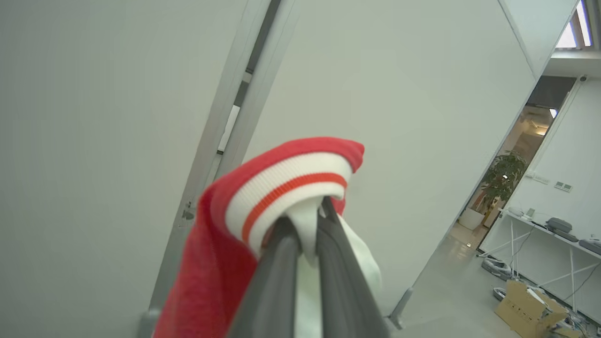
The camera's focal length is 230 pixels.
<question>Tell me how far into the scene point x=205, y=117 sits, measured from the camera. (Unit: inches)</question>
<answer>15.3 inches</answer>
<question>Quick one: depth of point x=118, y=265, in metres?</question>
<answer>0.412 metres</answer>
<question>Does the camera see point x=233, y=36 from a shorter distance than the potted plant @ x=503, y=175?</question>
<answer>Yes</answer>
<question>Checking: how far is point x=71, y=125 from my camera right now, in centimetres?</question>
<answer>30.9 centimetres</answer>
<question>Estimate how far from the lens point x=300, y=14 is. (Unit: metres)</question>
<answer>0.380 metres</answer>
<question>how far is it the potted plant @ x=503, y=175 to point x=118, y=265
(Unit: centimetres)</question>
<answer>460.3 centimetres</answer>
